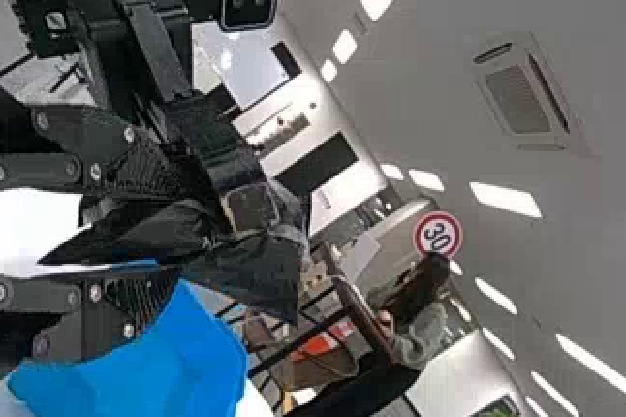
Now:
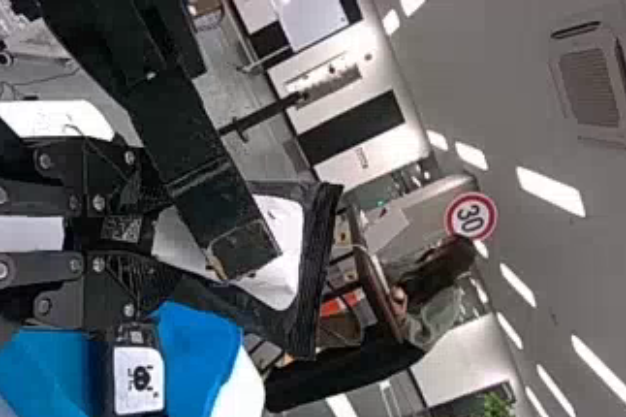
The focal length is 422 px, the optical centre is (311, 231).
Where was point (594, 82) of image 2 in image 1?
[520, 95]
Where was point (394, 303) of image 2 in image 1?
[382, 326]
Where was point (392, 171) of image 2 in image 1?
[355, 207]
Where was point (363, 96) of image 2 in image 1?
[314, 141]
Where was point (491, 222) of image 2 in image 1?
[457, 236]
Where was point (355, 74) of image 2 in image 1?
[303, 123]
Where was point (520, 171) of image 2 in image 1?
[474, 186]
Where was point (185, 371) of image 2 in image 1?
[198, 396]
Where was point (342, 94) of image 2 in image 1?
[294, 142]
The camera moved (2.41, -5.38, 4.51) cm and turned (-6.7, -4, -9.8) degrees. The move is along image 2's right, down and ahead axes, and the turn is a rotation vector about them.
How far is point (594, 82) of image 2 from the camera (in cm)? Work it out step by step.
Same point in image 1: (520, 95)
Lens distortion: small
Corrected for the turn = (520, 95) rotated by (6.7, 4, 9.8) degrees = (594, 76)
Parallax in y = 76 - 82 = -6 px, too small to triangulate
Depth ~ 276.4 cm
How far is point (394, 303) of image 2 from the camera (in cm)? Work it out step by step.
Same point in image 1: (382, 326)
Lens distortion: small
Corrected for the turn = (382, 326) rotated by (6.7, 4, 9.8) degrees = (398, 289)
Parallax in y = 289 - 303 = -14 px
Pixels from centre = 289 - 231 = 58 px
Depth = (focal length * move down - pixels from centre * move ahead) / parallax = (422 * (-5.38) - 58 * 4.51) / (-14) = (-2270.36 - 261.58) / (-14) = -2531.94 / (-14) = 180.9 cm
